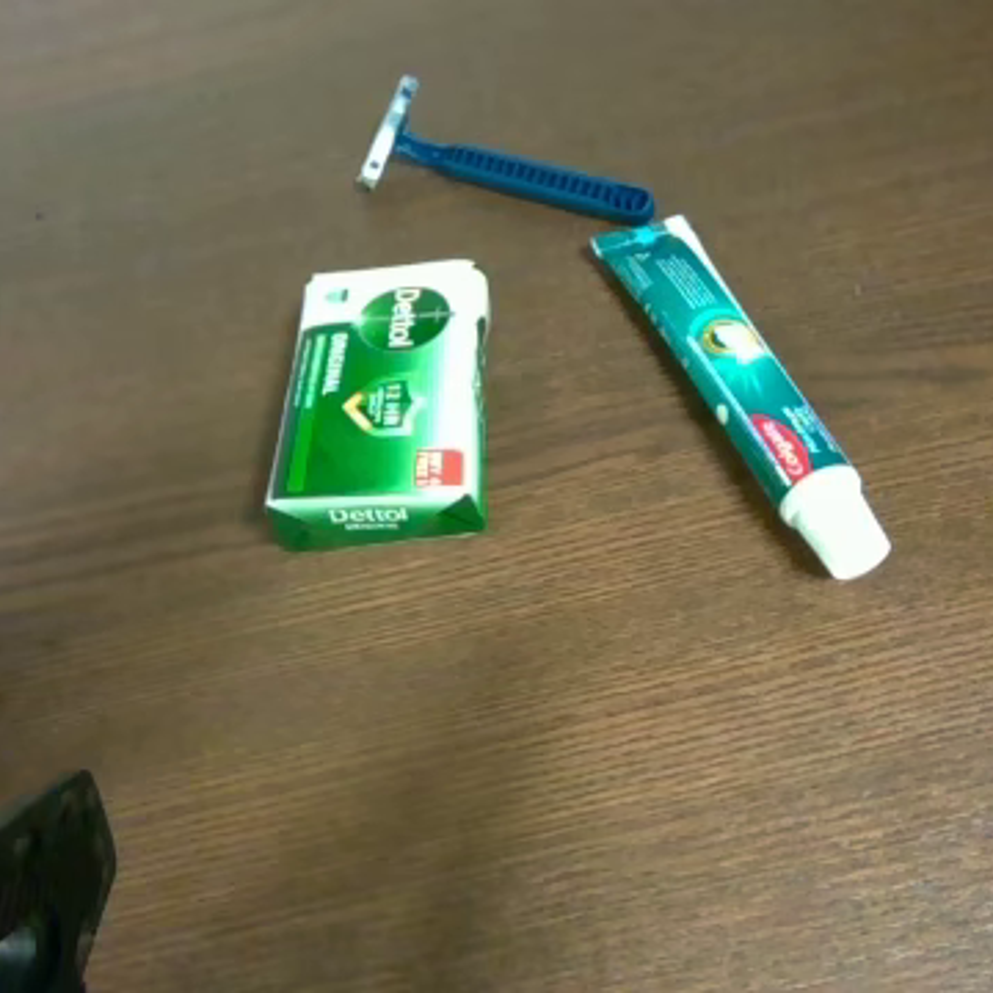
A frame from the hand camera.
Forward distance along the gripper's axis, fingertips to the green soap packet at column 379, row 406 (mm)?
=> 164 millimetres in the pointing direction.
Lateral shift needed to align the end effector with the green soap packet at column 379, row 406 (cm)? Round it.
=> Just about 4 centimetres to the left.
